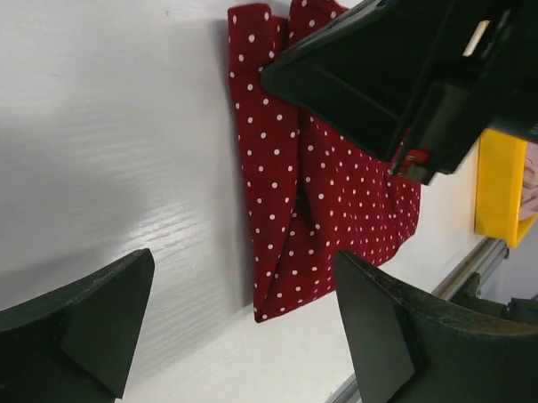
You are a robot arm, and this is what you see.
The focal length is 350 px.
Question: Compute the lateral displacement of the skirt located at x=280, y=178 from the center of the fingertips. I need it in centimetres. Count right as positive.
Answer: 2.1

Question: Robot, how far forward along the tool axis is the skirt located at x=280, y=178 from your fingertips (centimetres)?
Answer: 6.9

